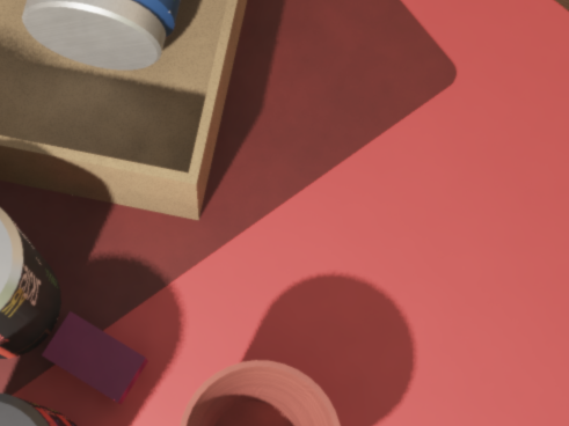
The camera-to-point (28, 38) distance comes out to 58.8 cm.
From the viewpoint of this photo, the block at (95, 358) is 52.4 cm away.
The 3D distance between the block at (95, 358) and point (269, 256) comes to 11.8 cm.
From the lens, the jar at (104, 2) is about 50.8 cm away.
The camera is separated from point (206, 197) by 57.3 cm.
